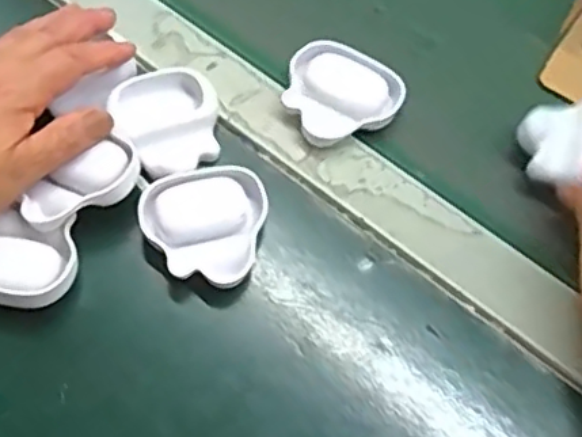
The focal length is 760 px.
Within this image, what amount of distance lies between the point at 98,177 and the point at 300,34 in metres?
0.154

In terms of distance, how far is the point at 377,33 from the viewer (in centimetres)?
46.0

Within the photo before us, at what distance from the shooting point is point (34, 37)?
386mm

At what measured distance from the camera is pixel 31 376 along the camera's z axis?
0.348 meters

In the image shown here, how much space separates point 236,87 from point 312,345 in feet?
0.507

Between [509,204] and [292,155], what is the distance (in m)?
0.116

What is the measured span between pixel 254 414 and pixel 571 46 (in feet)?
0.926

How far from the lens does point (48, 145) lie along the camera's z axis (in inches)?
14.24

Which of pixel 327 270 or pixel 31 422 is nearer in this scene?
pixel 31 422

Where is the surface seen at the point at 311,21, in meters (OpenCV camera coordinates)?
(0.011, -0.117, 0.458)

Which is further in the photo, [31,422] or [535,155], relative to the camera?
[535,155]

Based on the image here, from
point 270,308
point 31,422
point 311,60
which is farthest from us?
point 311,60

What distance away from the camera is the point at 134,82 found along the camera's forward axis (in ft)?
1.332

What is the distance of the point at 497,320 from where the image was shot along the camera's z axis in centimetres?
38.3

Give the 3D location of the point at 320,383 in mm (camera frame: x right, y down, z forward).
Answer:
(13, 78, 361)

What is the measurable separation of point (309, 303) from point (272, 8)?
189 millimetres

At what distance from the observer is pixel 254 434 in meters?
0.348

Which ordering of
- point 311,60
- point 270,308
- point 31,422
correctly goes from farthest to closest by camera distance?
point 311,60 → point 270,308 → point 31,422

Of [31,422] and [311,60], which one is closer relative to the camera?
[31,422]

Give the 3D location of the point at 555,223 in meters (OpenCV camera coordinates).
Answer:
(0.134, 0.002, 0.410)

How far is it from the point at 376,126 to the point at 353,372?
13.6cm

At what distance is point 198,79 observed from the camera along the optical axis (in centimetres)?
41.4

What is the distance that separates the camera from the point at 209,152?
40.3 centimetres
